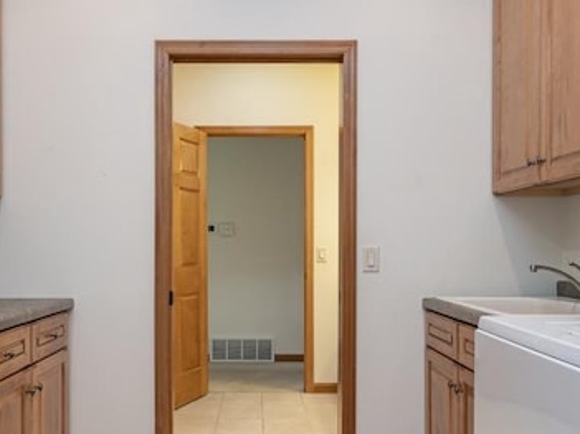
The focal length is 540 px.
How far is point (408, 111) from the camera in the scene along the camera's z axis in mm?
2509

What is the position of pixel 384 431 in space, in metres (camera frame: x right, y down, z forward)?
(0.42, 0.96, 2.41)

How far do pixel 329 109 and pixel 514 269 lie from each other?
205 cm

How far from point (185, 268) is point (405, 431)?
2.01m

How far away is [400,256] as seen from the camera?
2475mm

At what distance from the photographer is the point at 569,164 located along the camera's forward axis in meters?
1.97

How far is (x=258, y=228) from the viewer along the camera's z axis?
5.43 meters

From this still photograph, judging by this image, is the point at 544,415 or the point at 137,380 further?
the point at 137,380

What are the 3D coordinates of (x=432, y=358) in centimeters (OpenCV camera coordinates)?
(61, 61, 234)

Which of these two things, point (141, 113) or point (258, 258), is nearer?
point (141, 113)

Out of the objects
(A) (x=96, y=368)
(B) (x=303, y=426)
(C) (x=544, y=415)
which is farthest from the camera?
(B) (x=303, y=426)

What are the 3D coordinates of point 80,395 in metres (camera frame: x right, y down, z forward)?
(-0.93, 0.79, 2.31)

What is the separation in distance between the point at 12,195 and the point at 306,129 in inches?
89.2

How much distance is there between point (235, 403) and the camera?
380cm

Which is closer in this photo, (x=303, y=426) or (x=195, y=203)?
(x=303, y=426)

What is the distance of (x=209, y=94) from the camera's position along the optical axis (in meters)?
4.02

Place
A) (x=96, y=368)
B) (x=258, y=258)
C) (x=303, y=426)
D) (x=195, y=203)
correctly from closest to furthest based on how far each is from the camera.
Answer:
(x=96, y=368)
(x=303, y=426)
(x=195, y=203)
(x=258, y=258)

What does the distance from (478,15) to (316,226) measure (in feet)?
6.54

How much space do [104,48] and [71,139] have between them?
1.41 ft

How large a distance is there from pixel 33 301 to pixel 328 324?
2.43m

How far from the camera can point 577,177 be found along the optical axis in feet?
6.47

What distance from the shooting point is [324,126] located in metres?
4.13

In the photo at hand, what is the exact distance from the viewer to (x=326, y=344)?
4153 mm
